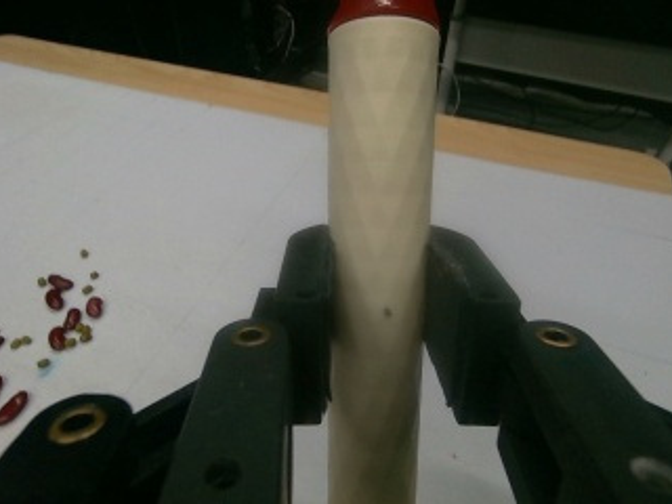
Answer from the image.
Please tell me the depth of pixel column 423, row 61 as seen from the camera. Roughly is fine. Use a full sentence. Answer: Pixel column 423, row 61 lies at roughly 86mm from the camera.
From the viewpoint of this shot, is pixel column 324, row 284 under 57mm away? Answer: no
What's the camera's distance to pixel column 658, row 106? Roughly is fine. Use a full sentence. Answer: In this image, the depth of pixel column 658, row 106 is roughly 1581mm.
